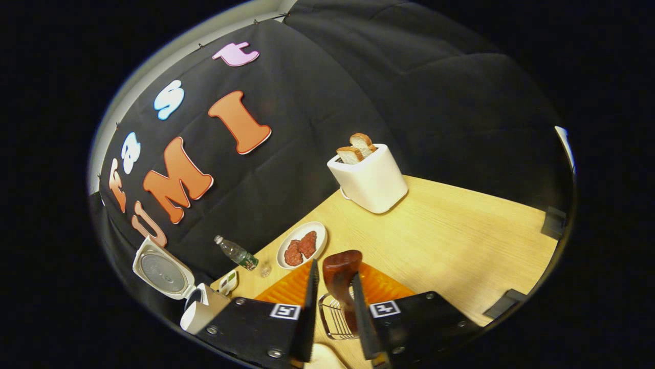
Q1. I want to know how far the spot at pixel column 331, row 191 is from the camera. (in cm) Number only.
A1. 73.4

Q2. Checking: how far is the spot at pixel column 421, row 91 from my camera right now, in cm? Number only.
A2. 45.2

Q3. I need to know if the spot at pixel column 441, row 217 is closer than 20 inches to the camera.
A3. Yes.

